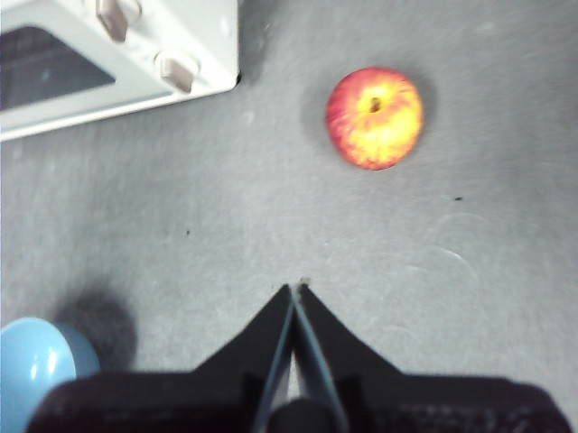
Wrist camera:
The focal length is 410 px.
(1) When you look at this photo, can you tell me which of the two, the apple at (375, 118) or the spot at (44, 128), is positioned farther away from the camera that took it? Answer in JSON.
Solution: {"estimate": "spot at (44, 128)"}
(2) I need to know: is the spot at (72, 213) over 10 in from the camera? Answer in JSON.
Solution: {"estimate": true}
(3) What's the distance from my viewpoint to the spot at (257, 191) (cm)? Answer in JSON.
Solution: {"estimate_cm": 38.6}
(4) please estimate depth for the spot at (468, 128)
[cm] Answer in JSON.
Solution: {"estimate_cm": 33.7}
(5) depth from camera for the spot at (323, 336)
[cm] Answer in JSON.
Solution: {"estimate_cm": 9.4}
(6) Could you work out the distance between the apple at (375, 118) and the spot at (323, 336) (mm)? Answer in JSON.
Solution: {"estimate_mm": 233}
